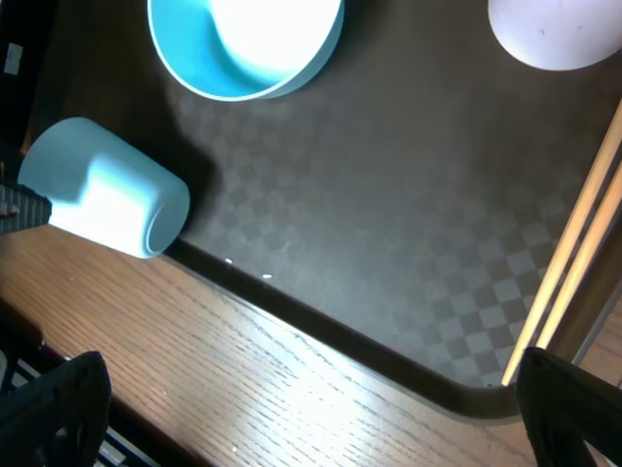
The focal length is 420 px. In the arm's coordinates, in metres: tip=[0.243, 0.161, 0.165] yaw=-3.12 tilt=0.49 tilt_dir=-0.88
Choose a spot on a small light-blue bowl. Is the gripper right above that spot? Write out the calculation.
Small light-blue bowl: at (242, 56)
Going straight down, the gripper lands at: (393, 276)
Offset right in the image ≈ -0.099 m
Offset up in the image ≈ 0.142 m
Image right, in the arm's axes = (cos(yaw), sin(yaw)) = (cos(-3.12), sin(-3.12)) = (-1.000, -0.022)
Image up, in the arm's axes = (-sin(yaw), cos(yaw)) = (0.022, -1.000)
Move = offset right × image right + offset up × image up = -0.099 × (-1.000, -0.022) + 0.142 × (0.022, -1.000) = (0.102, -0.140) m
Goal = tip + move = (0.243, 0.161) + (0.102, -0.140) = (0.345, 0.021) m
Length of the move = √(0.102² + (-0.140)²) = 0.173 m
Lined up (within 0.02 m)? 0.173 ≥ 0.02, so no
